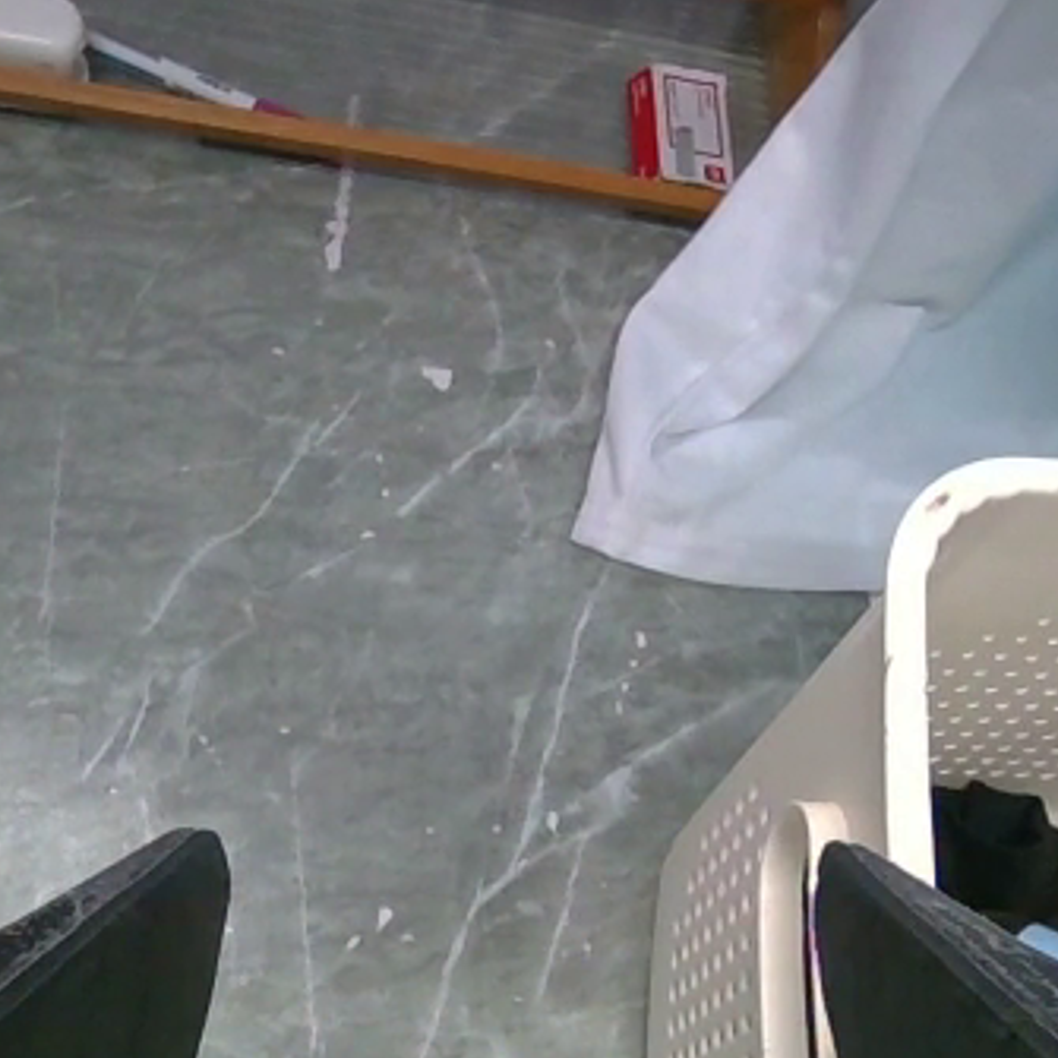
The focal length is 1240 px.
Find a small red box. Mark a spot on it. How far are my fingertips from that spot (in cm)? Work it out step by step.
Where the fingertips would meet: pixel (538, 863), depth ≈ 14.9 cm
Small red box: pixel (680, 143), depth ≈ 55.4 cm
Ahead = object depth - fingertip depth = 55.4 - 14.9 = 40.5 cm
Right of the fingertips ≈ 6.7 cm
Down from the fingertips ≈ -27.2 cm
Total distance = sqrt(ahead^2 + right^2 + down^2) = sqrt(40.5^2 + 6.7^2 + (-27.2)^2) = 49.2 cm
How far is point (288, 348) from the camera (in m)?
0.481
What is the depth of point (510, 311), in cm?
51.7
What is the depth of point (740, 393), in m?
0.480
